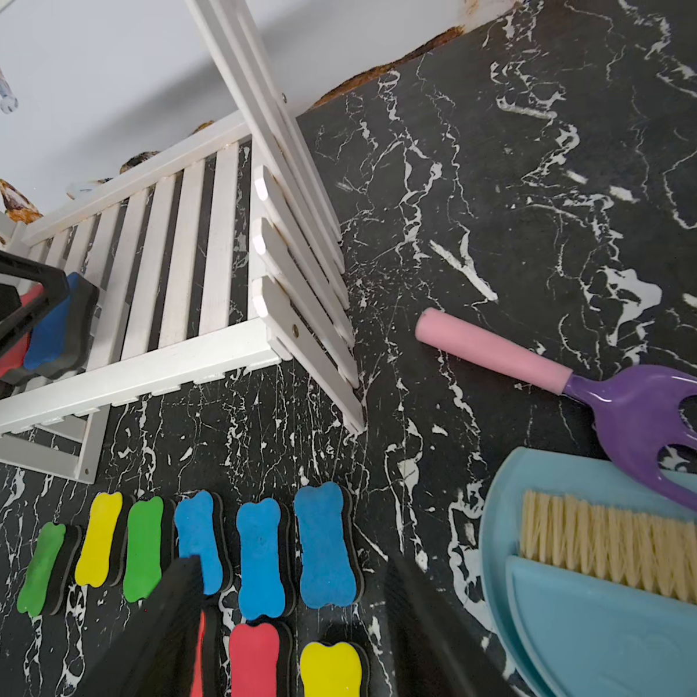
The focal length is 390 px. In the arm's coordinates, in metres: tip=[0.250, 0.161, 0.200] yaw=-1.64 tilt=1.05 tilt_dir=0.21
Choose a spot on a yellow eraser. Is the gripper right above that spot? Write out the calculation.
Yellow eraser: at (329, 664)
Going straight down, the gripper lands at: (435, 591)
Gap right in the image ≈ -0.067 m
Gap up in the image ≈ -0.036 m
Image right, in the arm's axes = (cos(yaw), sin(yaw)) = (cos(-1.64), sin(-1.64)) = (-0.069, -0.998)
Image up, in the arm's axes = (-sin(yaw), cos(yaw)) = (0.998, -0.069)
Move = gap right × image right + gap up × image up = -0.067 × (-0.069, -0.998) + (-0.036) × (0.998, -0.069) = (-0.031, 0.069) m
New position = tip + move = (0.250, 0.161) + (-0.031, 0.069) = (0.219, 0.230) m
Length of the move = √((-0.031)² + 0.069²) = 0.076 m
Lined up (within 0.02 m)? 0.076 ≥ 0.02, so no
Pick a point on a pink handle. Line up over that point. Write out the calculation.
Pink handle: at (445, 332)
Going straight down, the gripper lands at: (435, 591)
Gap right in the image ≈ 0.035 m
Gap up in the image ≈ 0.155 m
Image right, in the arm's axes = (cos(yaw), sin(yaw)) = (cos(-1.64), sin(-1.64)) = (-0.069, -0.998)
Image up, in the arm's axes = (-sin(yaw), cos(yaw)) = (0.998, -0.069)
Move = gap right × image right + gap up × image up = 0.035 × (-0.069, -0.998) + 0.155 × (0.998, -0.069) = (0.152, -0.046) m
New position = tip + move = (0.250, 0.161) + (0.152, -0.046) = (0.402, 0.115) m
Length of the move = √(0.152² + (-0.046)²) = 0.159 m
Lined up already (within 0.02 m)? 0.159 ≥ 0.02, so no
